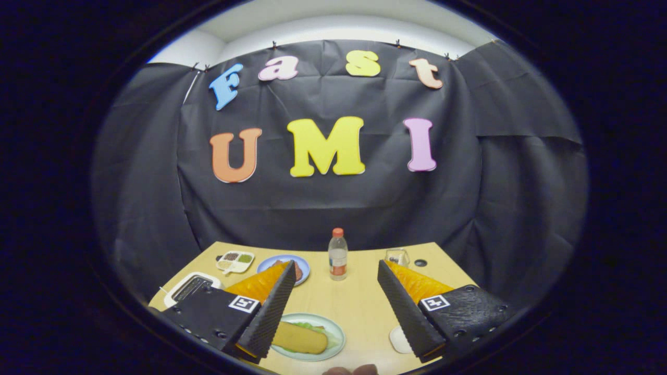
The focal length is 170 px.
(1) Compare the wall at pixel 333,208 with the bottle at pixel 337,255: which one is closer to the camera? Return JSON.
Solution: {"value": "bottle"}
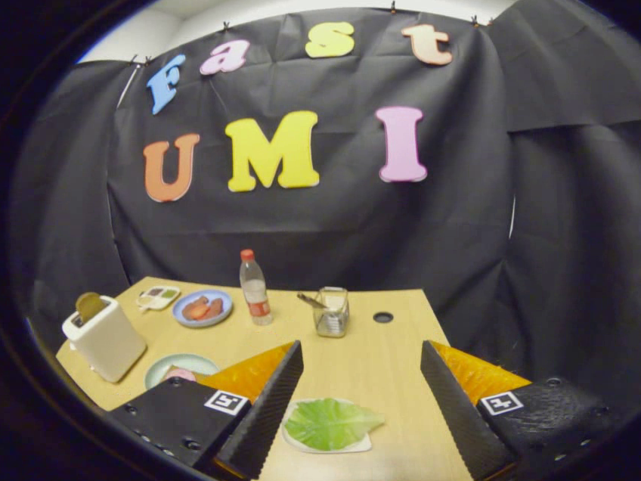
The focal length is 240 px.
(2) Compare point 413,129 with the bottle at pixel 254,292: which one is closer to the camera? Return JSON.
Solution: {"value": "bottle at pixel 254,292"}
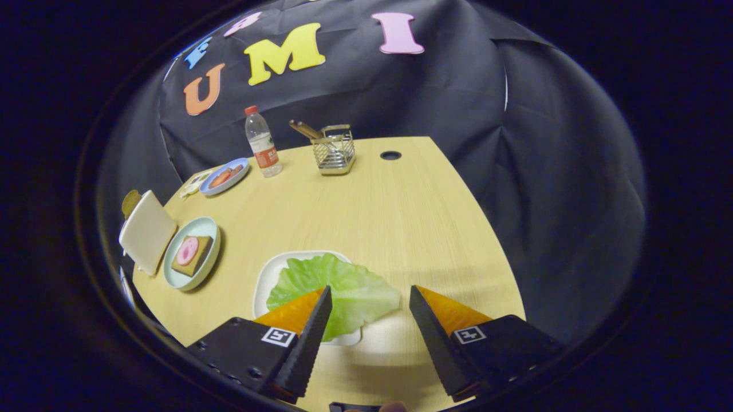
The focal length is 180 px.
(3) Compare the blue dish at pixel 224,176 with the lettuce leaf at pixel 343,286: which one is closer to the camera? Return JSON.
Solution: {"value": "lettuce leaf"}
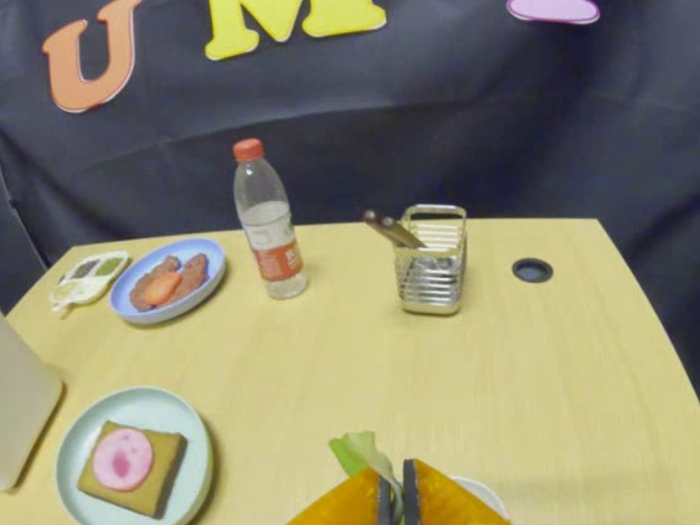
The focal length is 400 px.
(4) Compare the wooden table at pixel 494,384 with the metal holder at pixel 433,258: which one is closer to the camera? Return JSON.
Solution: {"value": "wooden table"}
